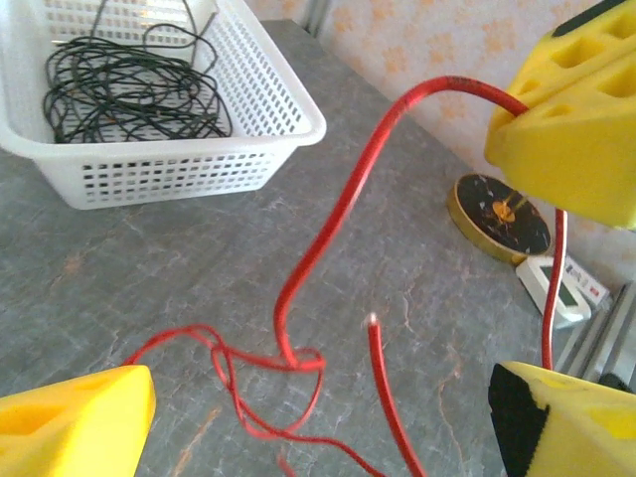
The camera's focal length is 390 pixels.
Operator: How far is the white basket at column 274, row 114 from where the fingertips are, in centimetres?
Robot: I'd put it at 37.7 cm.
